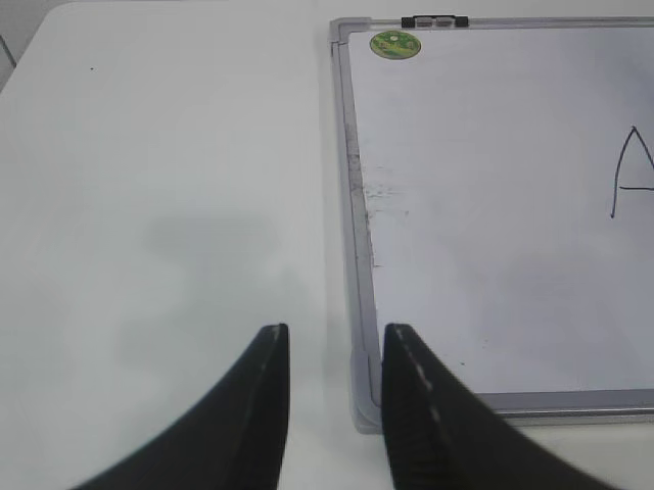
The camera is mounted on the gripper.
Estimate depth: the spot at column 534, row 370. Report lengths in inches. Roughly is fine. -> That's 13 in.
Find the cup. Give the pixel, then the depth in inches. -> I don't see any cup in this image.
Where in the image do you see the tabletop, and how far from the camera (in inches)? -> column 164, row 152, 18 in
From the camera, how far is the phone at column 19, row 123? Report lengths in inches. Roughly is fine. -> The camera can't see the phone from here.
